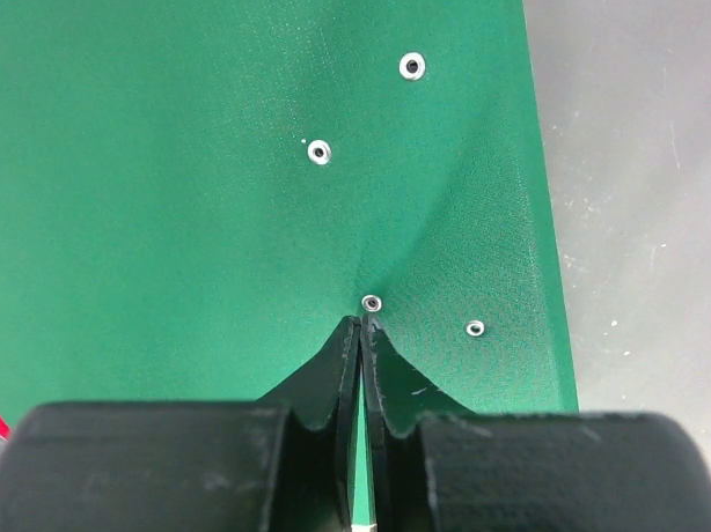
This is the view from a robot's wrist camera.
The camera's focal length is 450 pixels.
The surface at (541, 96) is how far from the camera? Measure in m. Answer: 0.184 metres.
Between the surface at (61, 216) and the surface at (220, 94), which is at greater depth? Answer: The surface at (61, 216).
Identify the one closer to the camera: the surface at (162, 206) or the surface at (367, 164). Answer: The surface at (367, 164).
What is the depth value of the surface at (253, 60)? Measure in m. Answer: 0.121 metres.
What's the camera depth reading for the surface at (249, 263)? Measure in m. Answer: 0.156 metres.
